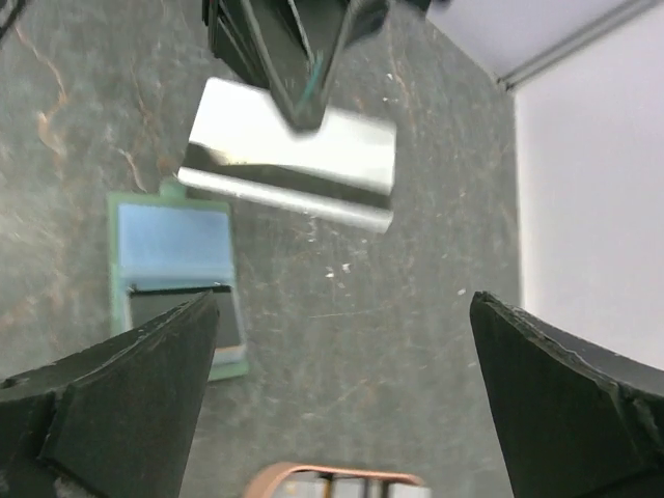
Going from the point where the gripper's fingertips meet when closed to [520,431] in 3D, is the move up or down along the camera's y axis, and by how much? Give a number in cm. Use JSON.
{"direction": "down", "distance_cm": 2.7}

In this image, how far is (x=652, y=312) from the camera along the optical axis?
22.53 inches

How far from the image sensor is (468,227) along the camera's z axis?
0.666 metres

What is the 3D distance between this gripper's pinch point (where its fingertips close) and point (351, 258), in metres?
0.359

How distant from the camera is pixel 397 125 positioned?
0.628 metres

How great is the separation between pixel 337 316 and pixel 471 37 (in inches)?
26.51

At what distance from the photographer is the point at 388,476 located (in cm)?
41.8

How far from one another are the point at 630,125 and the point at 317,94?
2.300 feet

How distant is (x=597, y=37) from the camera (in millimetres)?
793

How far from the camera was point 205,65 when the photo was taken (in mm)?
459

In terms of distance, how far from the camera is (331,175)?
0.188 m

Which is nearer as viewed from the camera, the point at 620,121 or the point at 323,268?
the point at 323,268

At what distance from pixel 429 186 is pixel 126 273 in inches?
16.65

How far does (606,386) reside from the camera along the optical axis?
72mm

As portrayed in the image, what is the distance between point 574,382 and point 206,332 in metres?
0.100

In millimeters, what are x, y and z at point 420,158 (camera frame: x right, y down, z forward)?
(128, -130, 639)

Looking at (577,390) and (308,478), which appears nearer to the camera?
(577,390)

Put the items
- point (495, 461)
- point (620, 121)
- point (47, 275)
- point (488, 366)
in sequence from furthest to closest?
point (620, 121)
point (495, 461)
point (47, 275)
point (488, 366)

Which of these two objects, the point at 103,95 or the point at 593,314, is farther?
the point at 593,314

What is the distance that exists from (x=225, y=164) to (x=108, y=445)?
0.386 ft

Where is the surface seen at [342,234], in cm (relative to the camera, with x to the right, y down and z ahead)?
(1.3, -1.6, 51.0)

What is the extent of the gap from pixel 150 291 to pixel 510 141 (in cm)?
70.7

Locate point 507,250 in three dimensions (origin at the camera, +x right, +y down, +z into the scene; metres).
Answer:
(0.286, 0.002, 0.716)

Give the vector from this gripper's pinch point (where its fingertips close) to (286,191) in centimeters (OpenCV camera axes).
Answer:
(-2.2, -4.0, 3.2)

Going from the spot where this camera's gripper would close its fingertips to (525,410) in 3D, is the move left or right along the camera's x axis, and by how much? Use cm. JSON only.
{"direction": "right", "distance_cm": 4.1}

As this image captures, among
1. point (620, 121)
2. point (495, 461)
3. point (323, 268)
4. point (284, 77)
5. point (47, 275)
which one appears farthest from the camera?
point (620, 121)

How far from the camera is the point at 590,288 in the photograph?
0.648 meters
